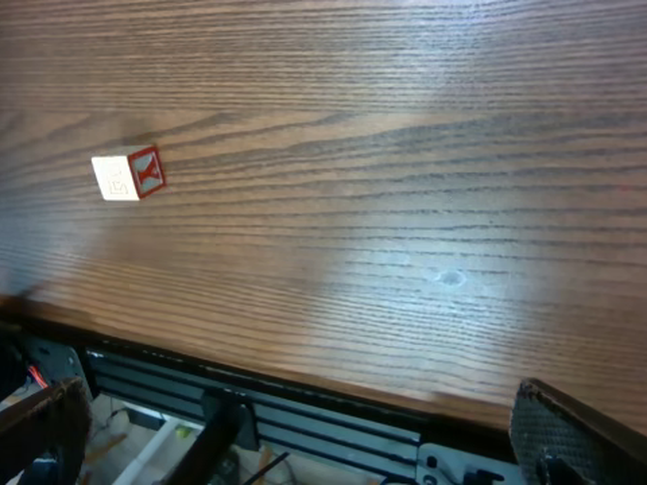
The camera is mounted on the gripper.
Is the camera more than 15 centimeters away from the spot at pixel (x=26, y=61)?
yes
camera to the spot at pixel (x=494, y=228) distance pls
23.9 centimeters
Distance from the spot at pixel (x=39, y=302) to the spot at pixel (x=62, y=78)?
23.8 centimeters
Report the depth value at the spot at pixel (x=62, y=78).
29.1 centimeters
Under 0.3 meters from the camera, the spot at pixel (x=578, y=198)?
yes
